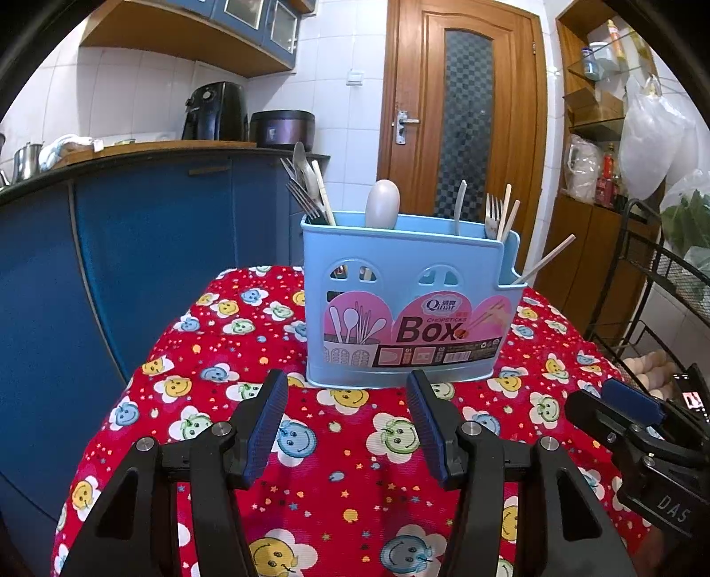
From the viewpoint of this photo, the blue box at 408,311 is 7.7 inches away.
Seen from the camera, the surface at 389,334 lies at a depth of 8.1 inches.
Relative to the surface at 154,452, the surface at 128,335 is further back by 14.1 inches.
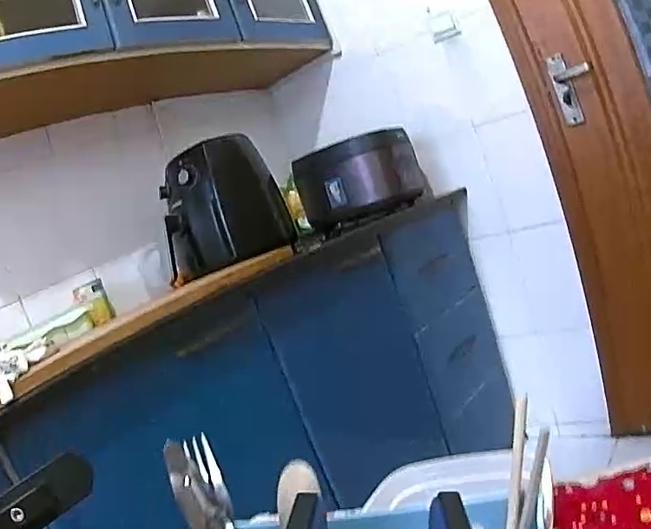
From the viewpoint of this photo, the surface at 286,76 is 65.6 inches away.
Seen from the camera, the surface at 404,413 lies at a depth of 43.5 inches.
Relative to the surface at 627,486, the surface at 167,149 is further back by 42.2 inches.
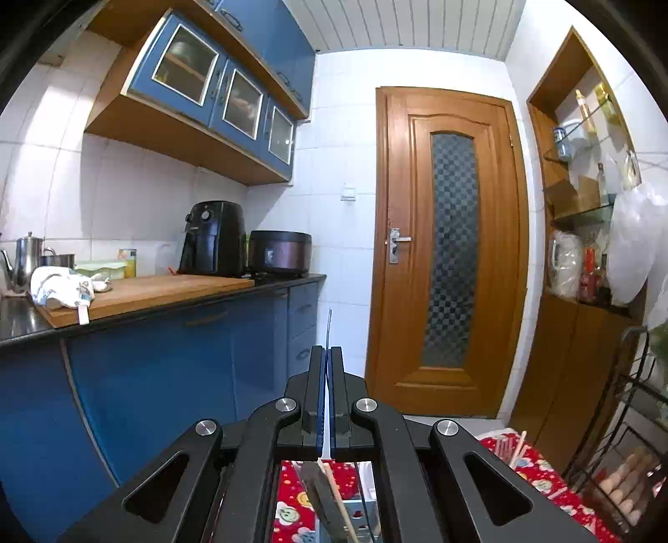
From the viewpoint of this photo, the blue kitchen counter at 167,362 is 17.8 inches away.
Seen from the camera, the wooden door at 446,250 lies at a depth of 47.9 inches.
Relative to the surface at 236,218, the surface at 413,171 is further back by 11.3 inches.
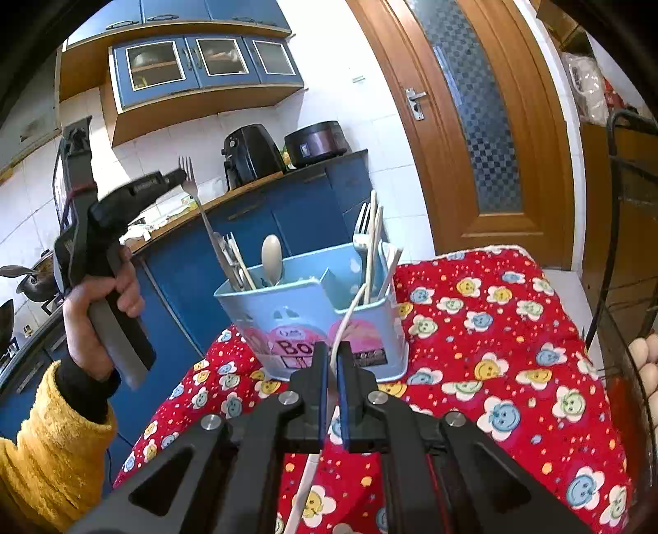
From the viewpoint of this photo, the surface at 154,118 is 27.9 inches away.
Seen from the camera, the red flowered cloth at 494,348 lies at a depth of 9.1 inches.
